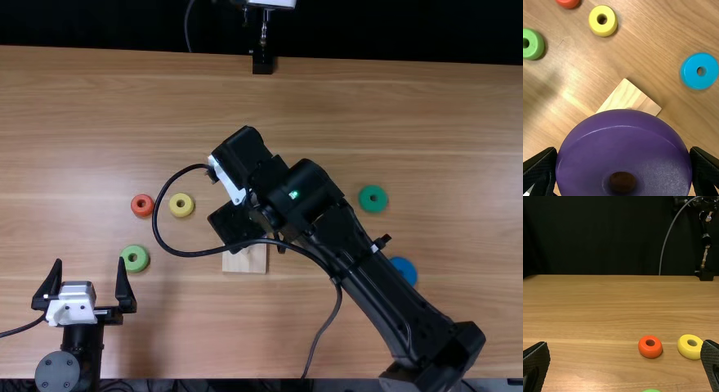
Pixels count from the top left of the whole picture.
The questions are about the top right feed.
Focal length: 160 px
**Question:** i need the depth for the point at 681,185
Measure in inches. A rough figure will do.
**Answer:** The point at 681,185 sits about 3 inches away.

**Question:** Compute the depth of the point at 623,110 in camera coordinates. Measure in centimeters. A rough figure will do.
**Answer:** That's 9 centimeters.

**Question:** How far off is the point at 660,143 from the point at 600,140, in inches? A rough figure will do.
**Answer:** My estimate is 1 inch.

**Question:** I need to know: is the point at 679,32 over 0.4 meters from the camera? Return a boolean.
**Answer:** False

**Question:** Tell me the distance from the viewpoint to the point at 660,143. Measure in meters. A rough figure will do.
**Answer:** 0.07 meters, roughly.

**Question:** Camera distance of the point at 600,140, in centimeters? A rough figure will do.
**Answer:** Its depth is about 7 centimeters.

